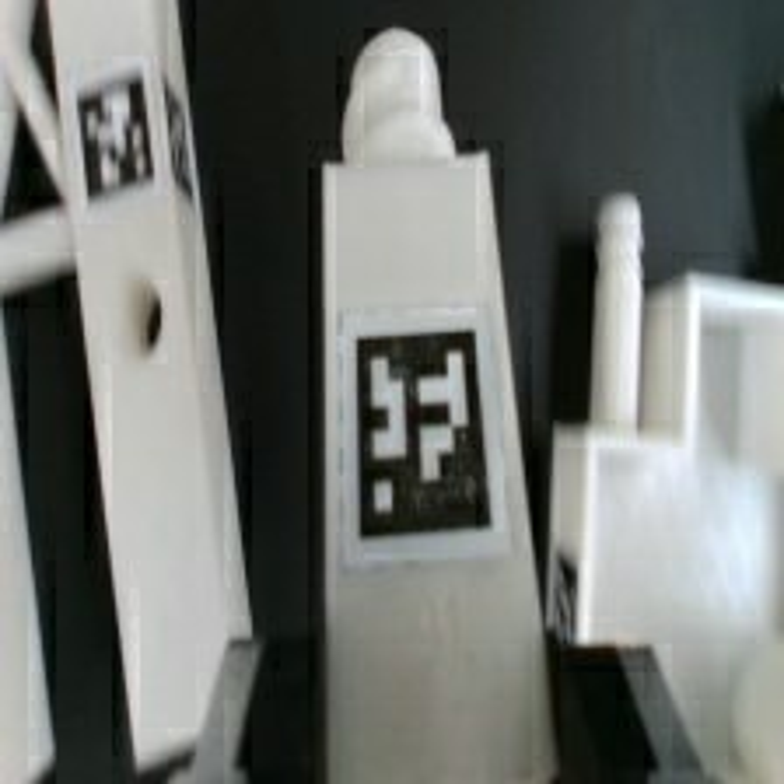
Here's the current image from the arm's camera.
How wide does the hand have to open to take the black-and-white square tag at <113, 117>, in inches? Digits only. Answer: 0.8
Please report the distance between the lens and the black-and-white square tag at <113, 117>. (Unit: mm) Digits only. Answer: 165
